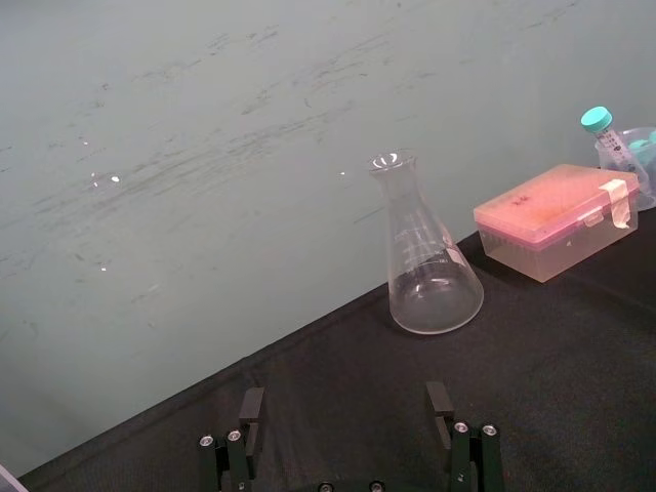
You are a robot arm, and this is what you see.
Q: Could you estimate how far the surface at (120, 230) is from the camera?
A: 0.56 metres
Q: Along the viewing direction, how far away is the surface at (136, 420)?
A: 0.41 metres
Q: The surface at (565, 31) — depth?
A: 0.65 metres
